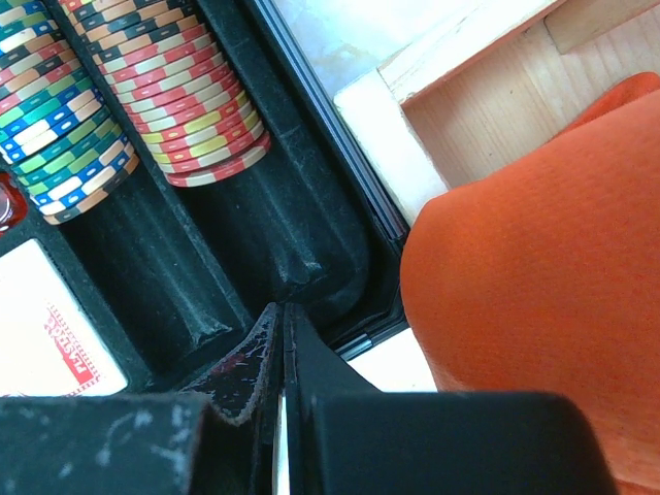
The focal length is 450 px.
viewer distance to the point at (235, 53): 5.6 inches.
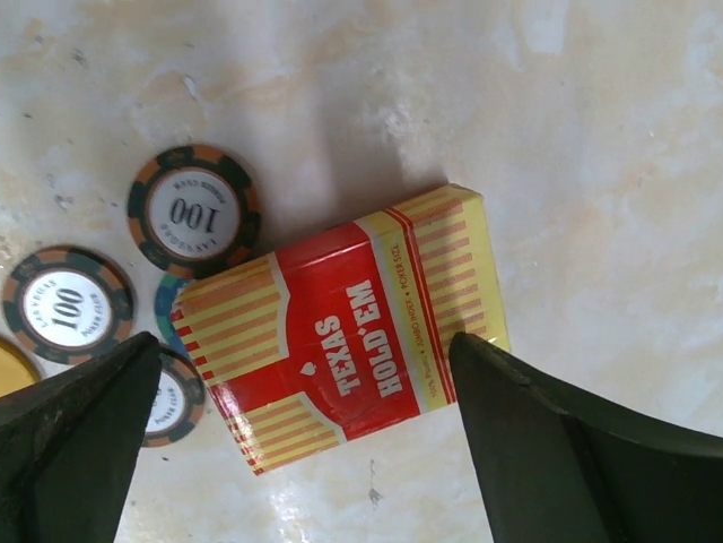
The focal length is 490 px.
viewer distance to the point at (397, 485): 7.6 inches.
